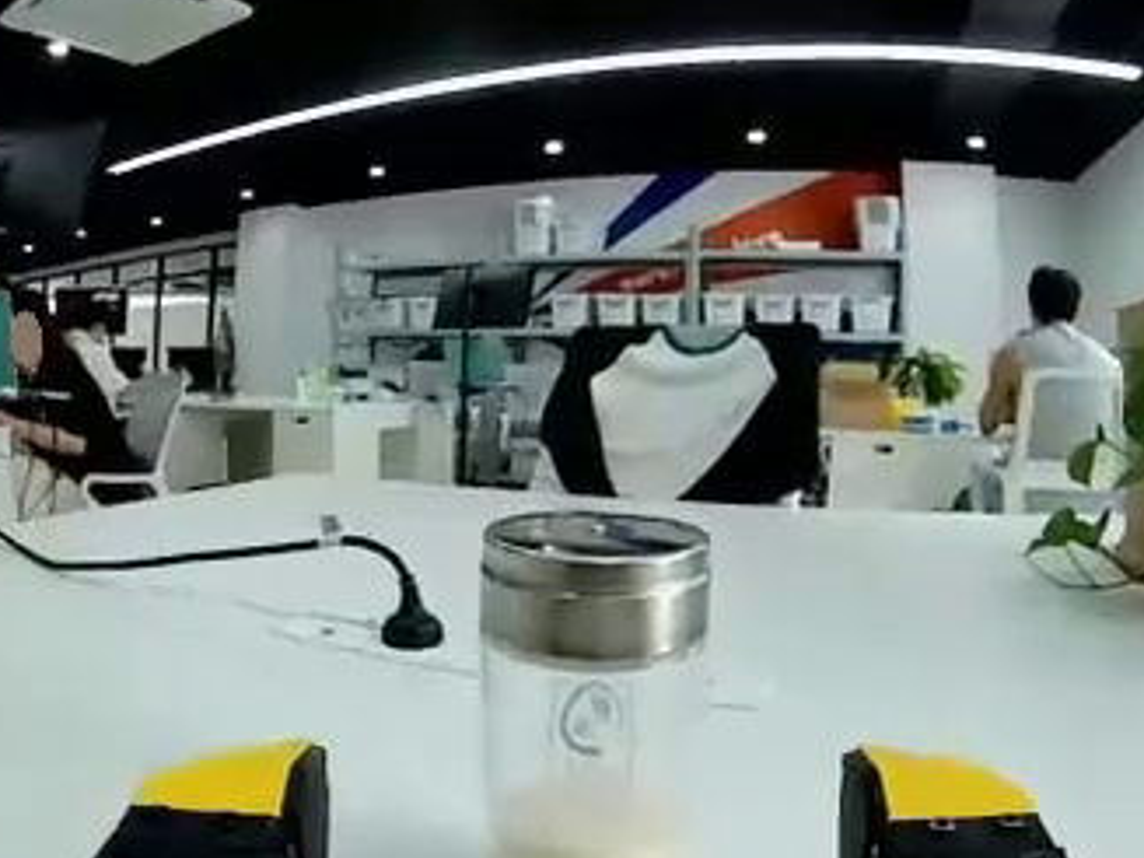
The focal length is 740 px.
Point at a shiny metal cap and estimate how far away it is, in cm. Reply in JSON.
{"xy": [578, 583], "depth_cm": 15.0}
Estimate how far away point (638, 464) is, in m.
1.095
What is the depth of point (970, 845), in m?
0.071
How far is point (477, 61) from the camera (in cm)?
404.9
